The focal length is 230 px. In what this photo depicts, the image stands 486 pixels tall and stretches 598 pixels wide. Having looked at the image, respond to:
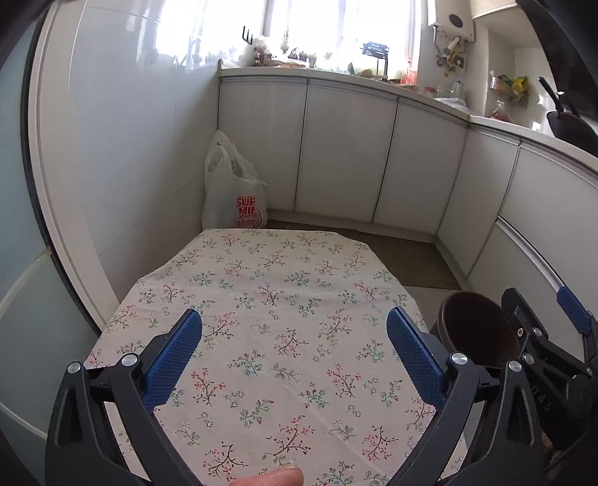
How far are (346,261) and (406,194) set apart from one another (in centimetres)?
71.0

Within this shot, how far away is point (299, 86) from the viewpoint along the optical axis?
2.674 ft

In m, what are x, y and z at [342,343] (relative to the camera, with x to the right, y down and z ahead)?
(0.081, 0.160, 0.358)

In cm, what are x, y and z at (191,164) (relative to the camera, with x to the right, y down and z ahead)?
(-40.3, -32.3, 79.1)

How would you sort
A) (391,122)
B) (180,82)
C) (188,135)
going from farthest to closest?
1. (391,122)
2. (188,135)
3. (180,82)

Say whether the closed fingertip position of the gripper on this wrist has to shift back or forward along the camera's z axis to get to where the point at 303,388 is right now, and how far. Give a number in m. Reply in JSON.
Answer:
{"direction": "forward", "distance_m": 0.155}

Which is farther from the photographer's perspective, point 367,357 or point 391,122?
point 391,122

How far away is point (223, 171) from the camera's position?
0.852m

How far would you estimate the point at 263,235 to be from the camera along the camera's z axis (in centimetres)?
61.9

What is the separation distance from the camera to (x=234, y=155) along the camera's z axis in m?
0.895

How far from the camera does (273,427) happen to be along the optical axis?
232mm

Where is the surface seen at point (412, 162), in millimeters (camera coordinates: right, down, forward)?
(561, -402, 941)

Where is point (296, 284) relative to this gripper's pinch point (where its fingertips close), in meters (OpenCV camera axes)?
(0.005, 0.041, 0.338)

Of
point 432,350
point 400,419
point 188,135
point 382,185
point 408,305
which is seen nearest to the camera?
point 432,350

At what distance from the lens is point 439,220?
108.3cm

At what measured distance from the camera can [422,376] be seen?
0.068m

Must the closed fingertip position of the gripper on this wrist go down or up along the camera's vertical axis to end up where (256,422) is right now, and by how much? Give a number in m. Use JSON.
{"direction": "down", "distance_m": 0.195}

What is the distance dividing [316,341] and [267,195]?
87.8 cm

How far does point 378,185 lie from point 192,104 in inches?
35.15

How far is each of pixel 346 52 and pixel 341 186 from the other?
3.237 ft

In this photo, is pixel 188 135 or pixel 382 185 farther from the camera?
pixel 382 185

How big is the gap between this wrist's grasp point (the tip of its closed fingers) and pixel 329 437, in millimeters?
237

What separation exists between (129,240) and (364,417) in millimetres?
669

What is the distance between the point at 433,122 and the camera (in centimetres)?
81.4

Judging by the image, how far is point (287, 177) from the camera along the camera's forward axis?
105.3 cm

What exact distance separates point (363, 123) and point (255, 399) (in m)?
1.034
